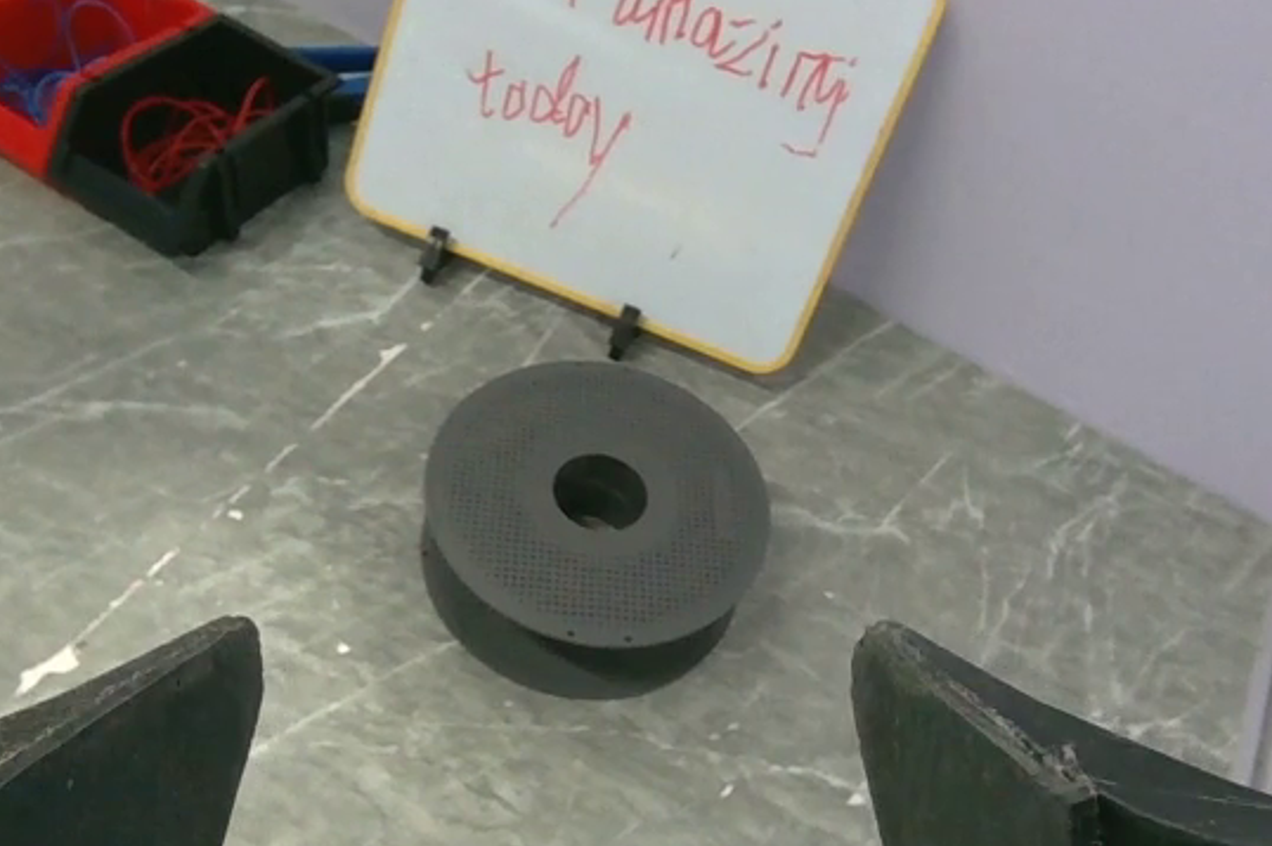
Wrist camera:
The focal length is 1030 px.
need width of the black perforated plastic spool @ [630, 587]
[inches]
7.7 inches
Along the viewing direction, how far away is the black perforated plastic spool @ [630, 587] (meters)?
0.552 meters
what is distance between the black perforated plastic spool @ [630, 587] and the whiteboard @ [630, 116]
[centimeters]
34.3 centimeters
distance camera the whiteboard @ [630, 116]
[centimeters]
69.9 centimeters
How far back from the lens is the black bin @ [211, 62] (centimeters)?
77.4 centimeters
